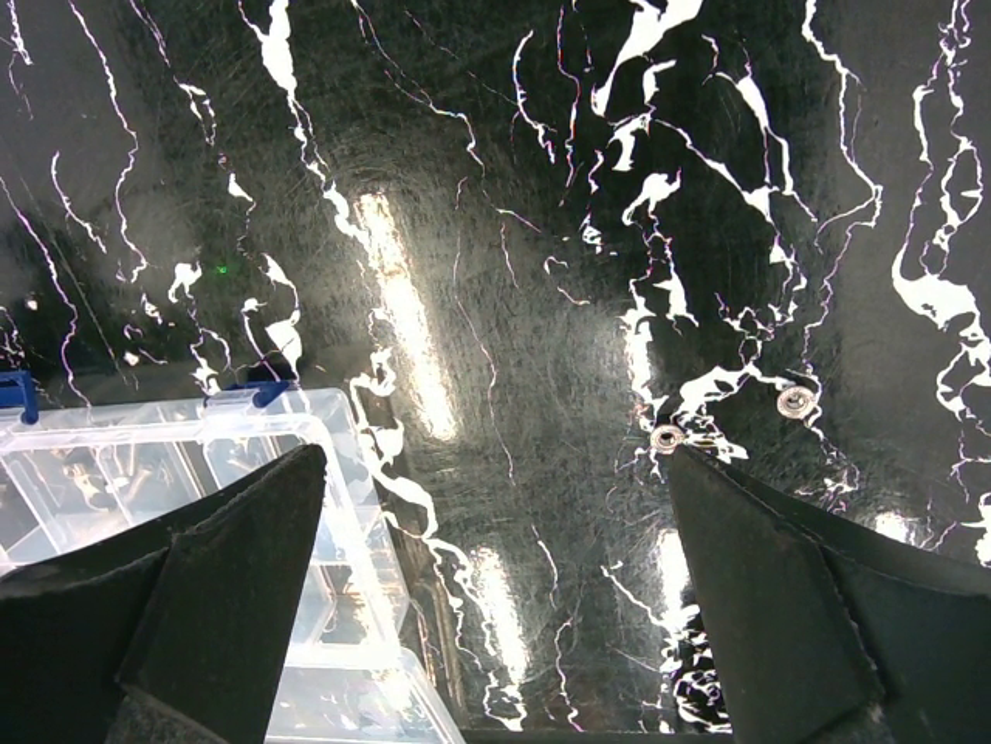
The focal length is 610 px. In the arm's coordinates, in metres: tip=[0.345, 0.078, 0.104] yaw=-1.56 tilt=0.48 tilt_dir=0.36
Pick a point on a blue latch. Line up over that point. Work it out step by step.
Blue latch: pixel (19, 394)
Where the gripper would land: (540, 329)
Error right in the image ≈ -0.232 m
Error up in the image ≈ -0.035 m
Image right, in the arm's axes = (cos(yaw), sin(yaw)) = (cos(-1.56), sin(-1.56)) = (0.011, -1.000)
Image up, in the arm's axes = (-sin(yaw), cos(yaw)) = (1.000, 0.011)
Move = error right × image right + error up × image up = -0.232 × (0.011, -1.000) + (-0.035) × (1.000, 0.011) = (-0.038, 0.232) m
Goal = tip + move = (0.345, 0.078) + (-0.038, 0.232) = (0.307, 0.310) m
Length of the move = √((-0.038)² + 0.232²) = 0.235 m
Lined up already (within 0.02 m)? 0.235 ≥ 0.02, so no
